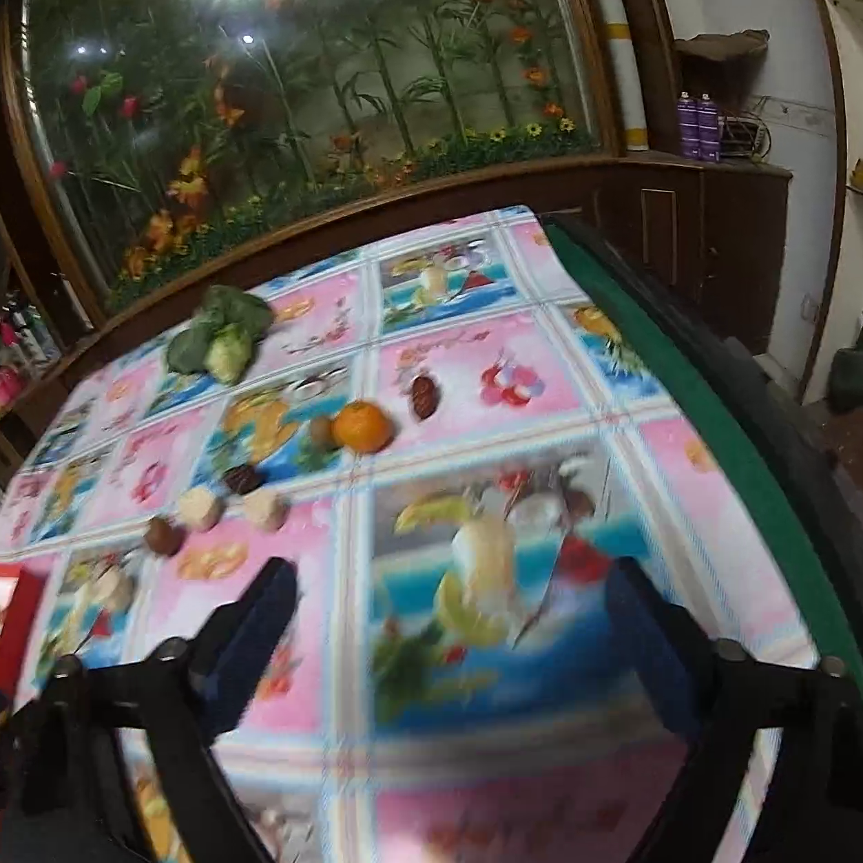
- For a two-finger grasp, how wide is the orange located at 364,428?
- 1.3in.
